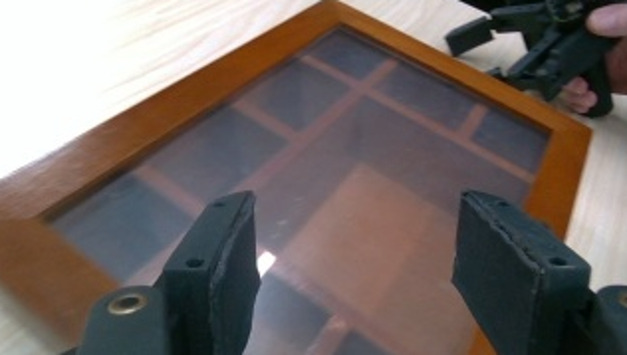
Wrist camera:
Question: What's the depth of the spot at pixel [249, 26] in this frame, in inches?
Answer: Roughly 15.0 in.

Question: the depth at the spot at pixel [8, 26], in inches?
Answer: Approximately 12.5 in.

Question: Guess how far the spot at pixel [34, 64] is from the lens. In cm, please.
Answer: It's 29.4 cm away.

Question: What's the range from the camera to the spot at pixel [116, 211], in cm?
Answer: It's 16.6 cm away.

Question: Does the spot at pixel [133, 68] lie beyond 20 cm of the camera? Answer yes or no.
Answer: Yes.

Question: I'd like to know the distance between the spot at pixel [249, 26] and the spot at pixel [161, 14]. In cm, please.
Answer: approx 7.3 cm

